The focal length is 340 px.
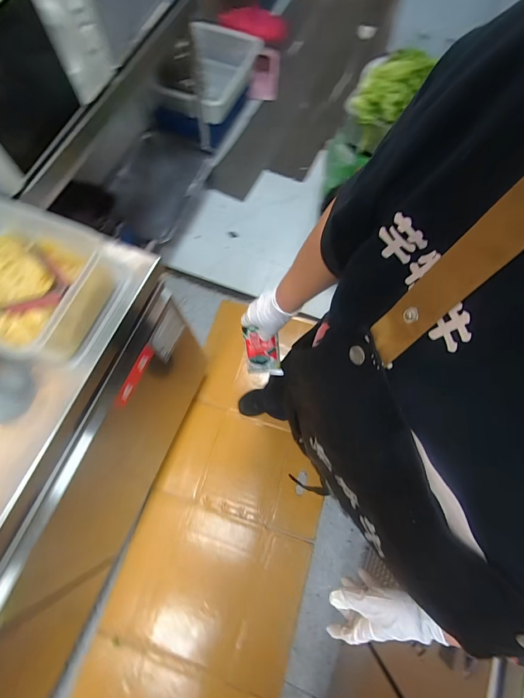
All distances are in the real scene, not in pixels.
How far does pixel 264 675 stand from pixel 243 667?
67mm

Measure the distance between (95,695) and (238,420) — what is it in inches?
36.53

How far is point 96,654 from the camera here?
110.1cm

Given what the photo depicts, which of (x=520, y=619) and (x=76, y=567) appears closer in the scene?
(x=520, y=619)

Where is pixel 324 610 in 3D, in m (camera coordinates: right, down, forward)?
(0.201, 0.845, 1.097)

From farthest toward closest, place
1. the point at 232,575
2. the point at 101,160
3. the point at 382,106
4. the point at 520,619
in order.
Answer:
the point at 101,160
the point at 232,575
the point at 382,106
the point at 520,619

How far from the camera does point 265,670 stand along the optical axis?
1.048 metres

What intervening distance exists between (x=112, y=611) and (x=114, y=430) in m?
0.561

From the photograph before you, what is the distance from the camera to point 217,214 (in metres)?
1.544

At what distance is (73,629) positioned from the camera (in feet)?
3.351

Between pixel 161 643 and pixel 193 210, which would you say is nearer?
pixel 161 643

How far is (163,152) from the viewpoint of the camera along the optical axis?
163.1cm

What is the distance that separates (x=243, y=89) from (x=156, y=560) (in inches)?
83.43

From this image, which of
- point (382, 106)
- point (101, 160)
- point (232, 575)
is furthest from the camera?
point (101, 160)

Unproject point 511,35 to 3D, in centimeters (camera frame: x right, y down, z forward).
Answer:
(11.4, -14.3, 15.5)

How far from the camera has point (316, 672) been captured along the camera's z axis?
104.8 cm

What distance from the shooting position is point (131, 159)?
1.570m

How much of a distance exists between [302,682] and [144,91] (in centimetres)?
219.8

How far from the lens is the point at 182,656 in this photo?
1068mm

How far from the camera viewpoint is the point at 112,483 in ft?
3.960

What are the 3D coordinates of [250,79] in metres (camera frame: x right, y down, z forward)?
(-0.058, -1.357, 1.711)

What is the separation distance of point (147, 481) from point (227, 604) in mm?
492

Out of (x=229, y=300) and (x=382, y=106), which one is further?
(x=229, y=300)
